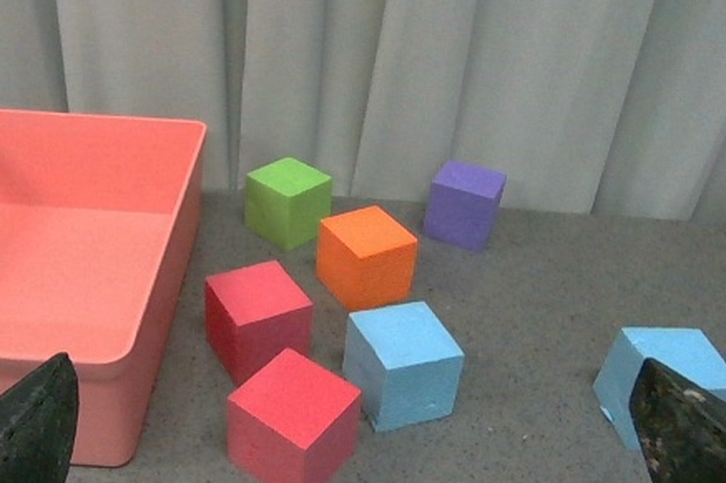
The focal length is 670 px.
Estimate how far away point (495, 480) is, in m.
0.421
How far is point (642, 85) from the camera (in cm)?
66.6
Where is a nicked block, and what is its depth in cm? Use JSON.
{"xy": [294, 414], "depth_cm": 38.4}
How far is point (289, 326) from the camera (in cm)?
46.9
